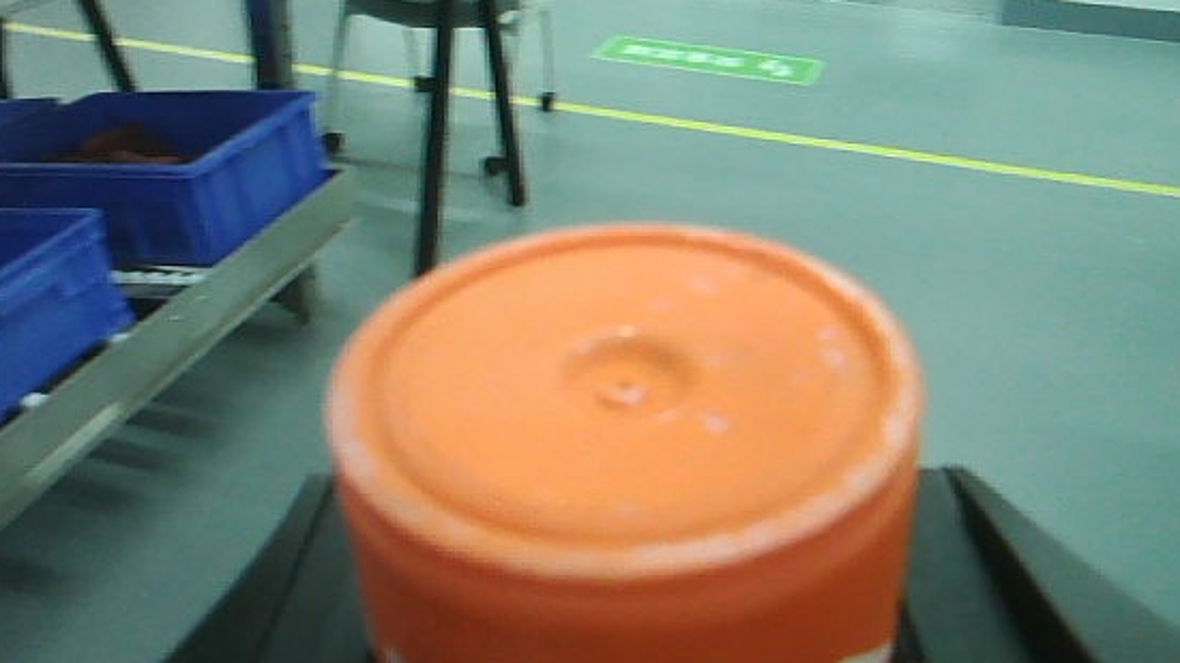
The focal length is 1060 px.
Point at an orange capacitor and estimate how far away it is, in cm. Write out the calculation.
Location: (627, 462)
Edge pixels: (342, 513), (912, 513)
Apparent size = 912 - 342 = 570 px
Physical size ~ 4.0 cm
Distance from the camera = focal length * physical size / apparent size = 1060 * 4.0 / 570 = 7.4 cm
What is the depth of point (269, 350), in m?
2.053
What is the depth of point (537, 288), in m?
0.091
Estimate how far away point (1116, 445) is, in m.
1.847
